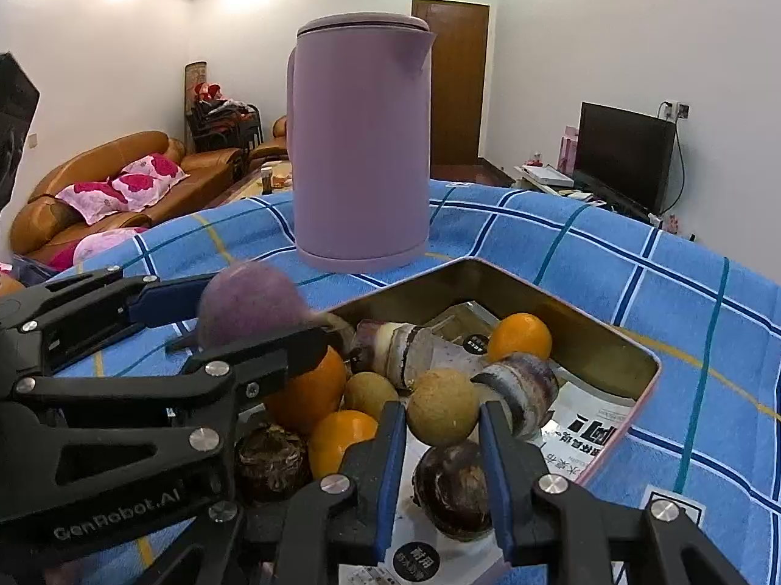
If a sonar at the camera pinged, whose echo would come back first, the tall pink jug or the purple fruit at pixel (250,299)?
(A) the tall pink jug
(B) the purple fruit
(B) the purple fruit

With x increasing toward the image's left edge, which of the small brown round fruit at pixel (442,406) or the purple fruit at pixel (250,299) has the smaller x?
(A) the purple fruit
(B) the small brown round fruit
(B) the small brown round fruit

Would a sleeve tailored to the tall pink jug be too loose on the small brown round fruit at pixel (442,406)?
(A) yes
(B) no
(A) yes

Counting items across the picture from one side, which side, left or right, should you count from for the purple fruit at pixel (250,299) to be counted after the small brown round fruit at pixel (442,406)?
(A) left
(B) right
(B) right

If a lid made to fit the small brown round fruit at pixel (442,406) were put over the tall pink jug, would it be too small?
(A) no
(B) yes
(B) yes

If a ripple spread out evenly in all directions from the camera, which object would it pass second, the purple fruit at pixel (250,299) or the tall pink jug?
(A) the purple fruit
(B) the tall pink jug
(B) the tall pink jug

